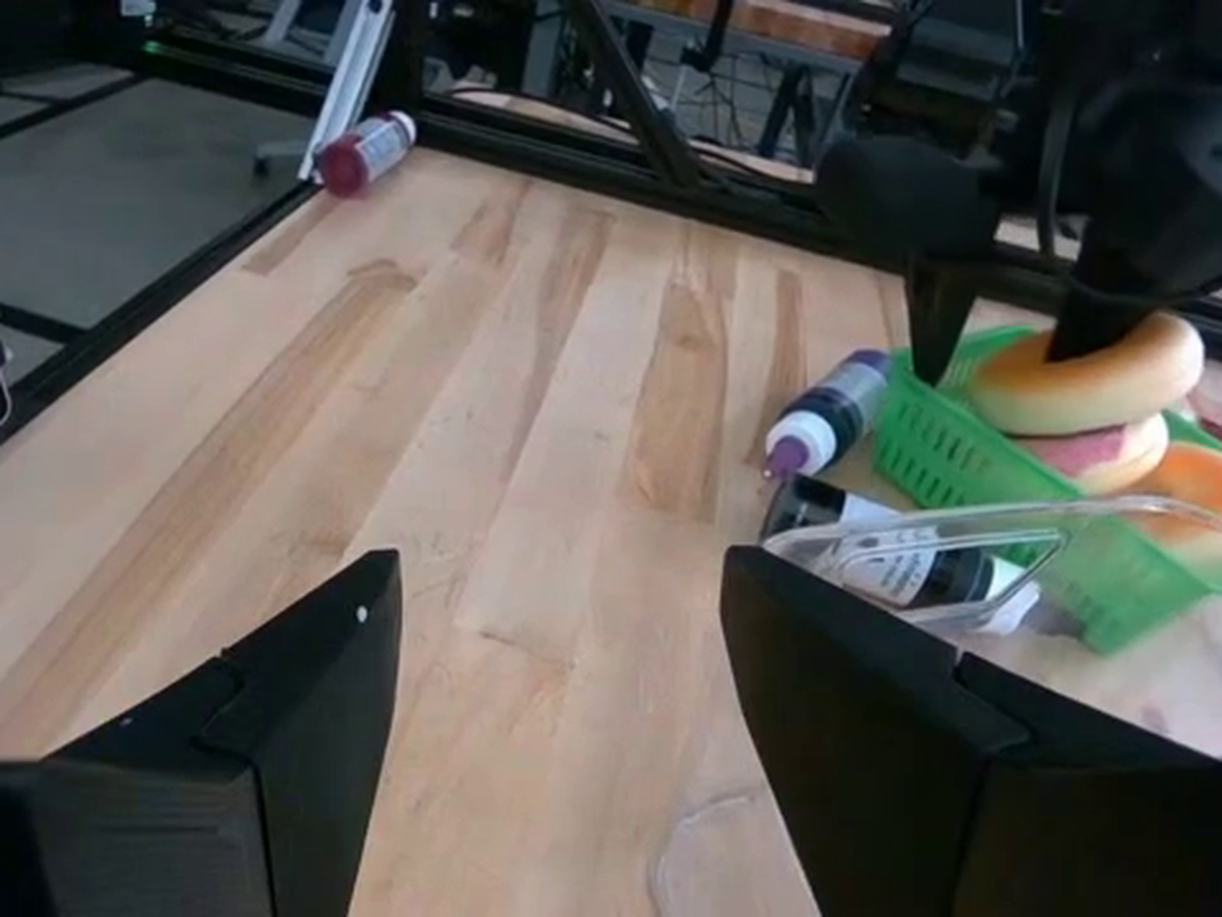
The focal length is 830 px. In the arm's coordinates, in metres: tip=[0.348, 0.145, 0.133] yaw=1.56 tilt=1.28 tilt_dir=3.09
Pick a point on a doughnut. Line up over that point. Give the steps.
Doughnut: pixel (1108, 385)
Going straight down, the gripper lands: below the picture
Gap right in the picture ≈ 0.240 m
Gap up in the picture ≈ 0.199 m
Picture right, in the arm's axes = (cos(yaw), sin(yaw)) = (cos(1.56), sin(1.56)) = (0.011, 1.000)
Picture up, in the arm's axes = (-sin(yaw), cos(yaw)) = (-1.000, 0.011)
Move = gap right × picture right + gap up × picture up = 0.240 × (0.011, 1.000) + 0.199 × (-1.000, 0.011) = (-0.196, 0.242) m
Target = tip + move = (0.348, 0.145) + (-0.196, 0.242) = (0.152, 0.387) m
Length of the move = √((-0.196)² + 0.242²) = 0.311 m
Lined up to begin with (within 0.02 m)? 0.311 ≥ 0.02, so no
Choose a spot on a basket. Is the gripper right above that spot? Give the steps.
Basket: pixel (945, 457)
Going straight down, the gripper lands: below the picture
Gap right in the picture ≈ 0.198 m
Gap up in the picture ≈ 0.209 m
Picture right, in the arm's axes = (cos(yaw), sin(yaw)) = (cos(1.56), sin(1.56)) = (0.011, 1.000)
Picture up, in the arm's axes = (-sin(yaw), cos(yaw)) = (-1.000, 0.011)
Move = gap right × picture right + gap up × picture up = 0.198 × (0.011, 1.000) + 0.209 × (-1.000, 0.011) = (-0.207, 0.200) m
Target = tip + move = (0.348, 0.145) + (-0.207, 0.200) = (0.141, 0.345) m
Length of the move = √((-0.207)² + 0.200²) = 0.288 m
Lined up (within 0.02 m)? 0.288 ≥ 0.02, so no
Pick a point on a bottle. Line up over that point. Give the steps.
Bottle: pixel (826, 419)
Going straight down, the gripper lands: below the picture
Gap right in the picture ≈ 0.151 m
Gap up in the picture ≈ 0.230 m
Picture right, in the arm's axes = (cos(yaw), sin(yaw)) = (cos(1.56), sin(1.56)) = (0.011, 1.000)
Picture up, in the arm's axes = (-sin(yaw), cos(yaw)) = (-1.000, 0.011)
Move = gap right × picture right + gap up × picture up = 0.151 × (0.011, 1.000) + 0.230 × (-1.000, 0.011) = (-0.228, 0.154) m
Target = tip + move = (0.348, 0.145) + (-0.228, 0.154) = (0.120, 0.299) m
Length of the move = √((-0.228)² + 0.154²) = 0.275 m
Lined up to begin with (within 0.02 m)? 0.275 ≥ 0.02, so no
